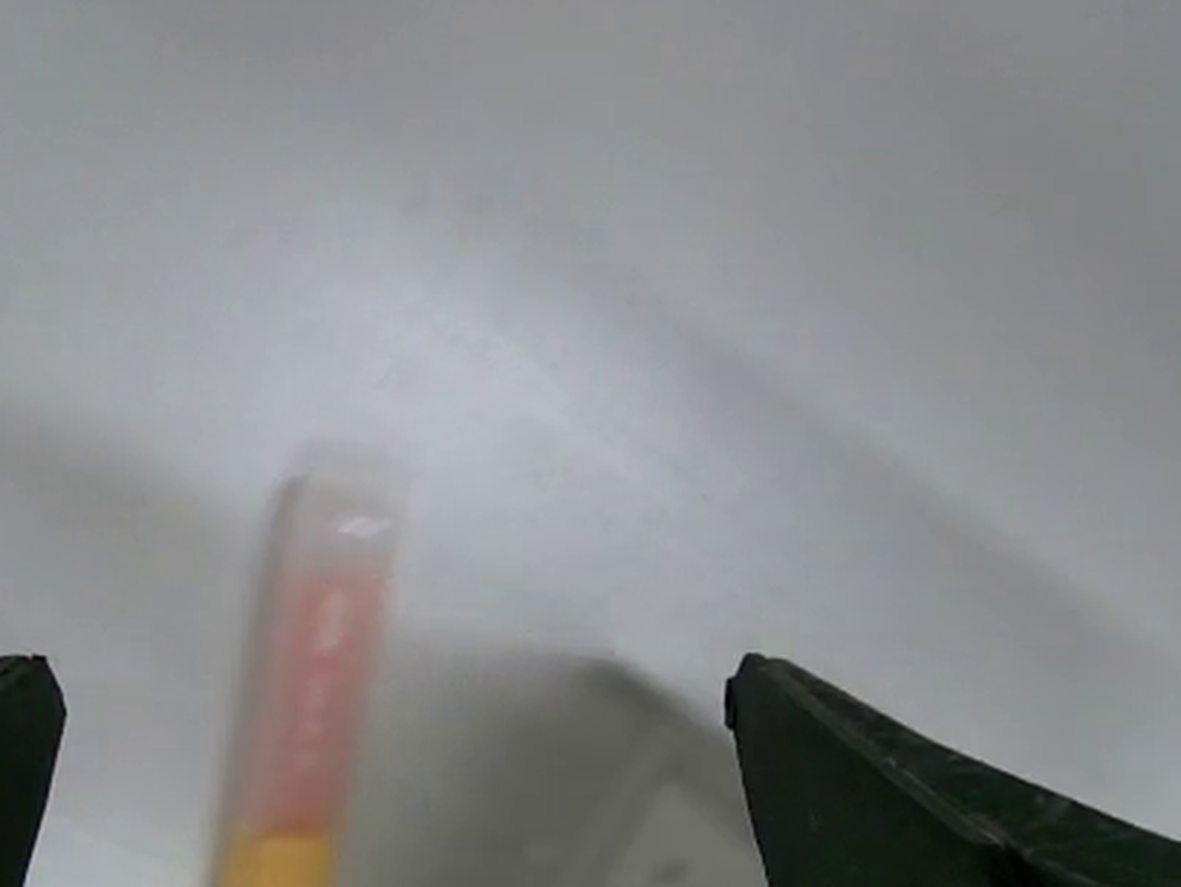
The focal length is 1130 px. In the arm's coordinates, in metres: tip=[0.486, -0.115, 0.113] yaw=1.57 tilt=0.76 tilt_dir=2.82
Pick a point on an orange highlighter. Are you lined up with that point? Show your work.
Orange highlighter: at (336, 512)
Going straight down, the gripper lands at: (282, 560)
Gap right in the image ≈ 0.012 m
Gap up in the image ≈ 0.009 m
Image right, in the arm's axes = (cos(yaw), sin(yaw)) = (cos(1.57), sin(1.57)) = (0.001, 1.000)
Image up, in the arm's axes = (-sin(yaw), cos(yaw)) = (-1.000, 0.001)
Move = gap right × image right + gap up × image up = 0.012 × (0.001, 1.000) + 0.009 × (-1.000, 0.001) = (-0.009, 0.012) m
Goal = tip + move = (0.486, -0.115) + (-0.009, 0.012) = (0.477, -0.103) m
Distance to move = √((-0.009)² + 0.012²) = 0.015 m
Lined up (within 0.02 m)? 0.015 < 0.02, so yes
